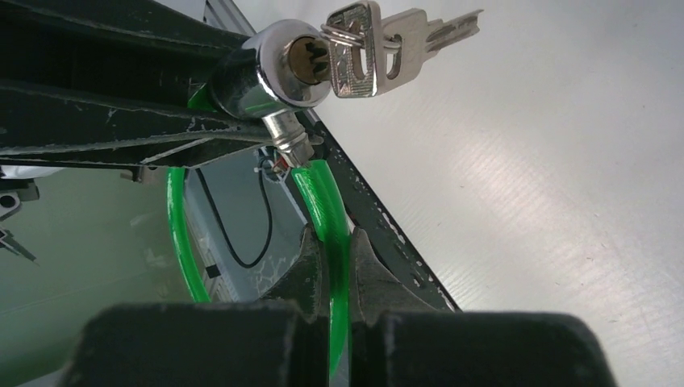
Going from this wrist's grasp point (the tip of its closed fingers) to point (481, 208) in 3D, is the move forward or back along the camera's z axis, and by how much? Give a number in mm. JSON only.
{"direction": "forward", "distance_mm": 132}

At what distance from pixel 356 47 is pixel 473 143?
22.4 cm

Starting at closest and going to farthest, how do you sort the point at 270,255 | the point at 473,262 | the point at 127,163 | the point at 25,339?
1. the point at 127,163
2. the point at 473,262
3. the point at 270,255
4. the point at 25,339

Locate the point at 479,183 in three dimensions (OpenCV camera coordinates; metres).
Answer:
(0.108, -0.008, 0.280)

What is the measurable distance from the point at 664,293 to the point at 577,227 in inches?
2.20

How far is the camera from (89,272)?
176.0 cm

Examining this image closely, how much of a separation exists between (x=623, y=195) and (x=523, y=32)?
12.4 centimetres

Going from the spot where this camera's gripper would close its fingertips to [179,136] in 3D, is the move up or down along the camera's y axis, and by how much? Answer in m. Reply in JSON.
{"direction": "up", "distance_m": 0.036}

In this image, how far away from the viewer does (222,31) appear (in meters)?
0.115

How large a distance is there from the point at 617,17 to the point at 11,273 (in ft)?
7.370

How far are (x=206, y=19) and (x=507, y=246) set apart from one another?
62.4 centimetres

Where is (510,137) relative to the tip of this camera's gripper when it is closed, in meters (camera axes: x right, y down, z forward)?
(0.123, -0.058, 0.106)

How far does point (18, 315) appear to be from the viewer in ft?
5.319

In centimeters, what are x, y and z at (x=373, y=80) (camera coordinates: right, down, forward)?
(0.6, -2.6, 7.9)

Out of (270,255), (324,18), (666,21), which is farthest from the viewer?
(270,255)

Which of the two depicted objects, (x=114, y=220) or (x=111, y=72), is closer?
(x=111, y=72)

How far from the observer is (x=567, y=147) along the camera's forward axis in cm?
22.8

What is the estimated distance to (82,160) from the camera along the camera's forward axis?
13.2cm

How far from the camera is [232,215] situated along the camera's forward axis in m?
0.663

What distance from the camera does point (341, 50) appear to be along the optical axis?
0.264 feet

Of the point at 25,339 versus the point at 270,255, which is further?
the point at 25,339

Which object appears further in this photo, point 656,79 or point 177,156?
point 656,79

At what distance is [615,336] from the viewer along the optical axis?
8.88 inches

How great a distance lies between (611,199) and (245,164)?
1.645 feet

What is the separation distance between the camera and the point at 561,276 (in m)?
0.244

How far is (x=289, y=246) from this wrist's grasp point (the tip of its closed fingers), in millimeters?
384

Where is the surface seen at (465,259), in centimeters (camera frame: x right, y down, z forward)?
(10.5, 5.7, 30.1)
